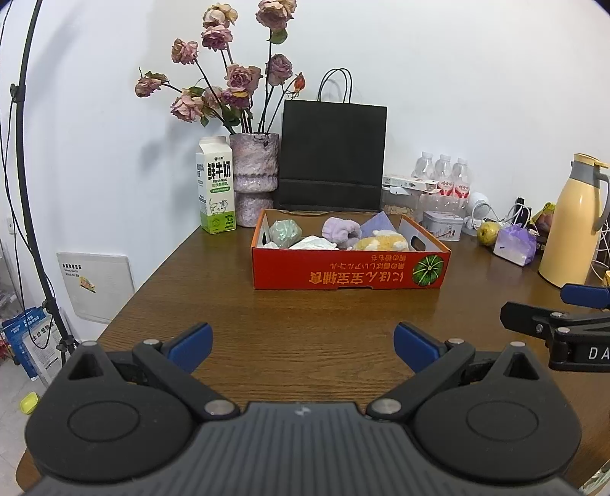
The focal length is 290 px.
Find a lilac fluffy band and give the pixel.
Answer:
[340,230]

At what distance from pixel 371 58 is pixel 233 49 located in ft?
1.264

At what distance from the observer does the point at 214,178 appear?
2.044 ft

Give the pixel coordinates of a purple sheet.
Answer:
[379, 223]

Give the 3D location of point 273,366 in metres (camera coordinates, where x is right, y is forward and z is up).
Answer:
(-0.032, 0.294, -0.123)

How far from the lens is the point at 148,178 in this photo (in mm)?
779

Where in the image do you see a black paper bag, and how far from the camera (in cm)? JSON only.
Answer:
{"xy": [332, 156], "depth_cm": 65.4}

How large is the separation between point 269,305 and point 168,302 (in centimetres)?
15.6

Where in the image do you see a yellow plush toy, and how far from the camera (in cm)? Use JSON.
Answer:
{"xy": [381, 242], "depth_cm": 47.4}

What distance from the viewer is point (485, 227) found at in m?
0.660

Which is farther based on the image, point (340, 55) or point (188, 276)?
point (340, 55)

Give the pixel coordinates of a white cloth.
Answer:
[313, 243]

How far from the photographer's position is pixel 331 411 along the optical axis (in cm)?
5.8

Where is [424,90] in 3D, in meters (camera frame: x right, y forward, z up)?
(0.348, 0.666, 0.471)

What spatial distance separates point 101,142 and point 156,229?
375mm

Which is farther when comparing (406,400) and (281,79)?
(281,79)

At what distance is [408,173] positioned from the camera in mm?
769

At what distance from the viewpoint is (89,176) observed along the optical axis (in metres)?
0.765

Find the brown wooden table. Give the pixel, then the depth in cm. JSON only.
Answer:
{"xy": [305, 317], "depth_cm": 38.1}

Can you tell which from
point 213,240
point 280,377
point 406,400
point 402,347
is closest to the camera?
point 406,400

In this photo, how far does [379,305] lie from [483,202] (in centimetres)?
57.3

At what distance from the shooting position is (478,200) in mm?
725

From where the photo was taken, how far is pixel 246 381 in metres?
0.270
